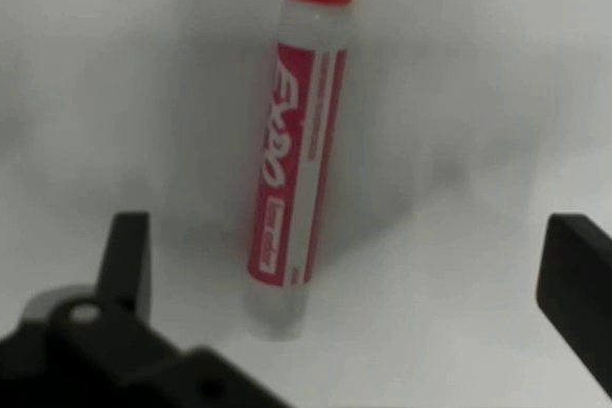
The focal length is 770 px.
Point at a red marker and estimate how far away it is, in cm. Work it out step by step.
Pixel: (300, 123)
Opposite edges: (269, 98), (338, 109)
Span in pixels = √((338 − 269)² + (109 − 98)²) = 70 px
True span ≈ 1.6 cm
Distance from the camera = focal length × true span ÷ span in pixels = 770 × 1.6 ÷ 70 = 17.6 cm
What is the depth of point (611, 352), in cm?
13.4
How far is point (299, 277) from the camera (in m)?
0.194
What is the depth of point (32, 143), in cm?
18.9
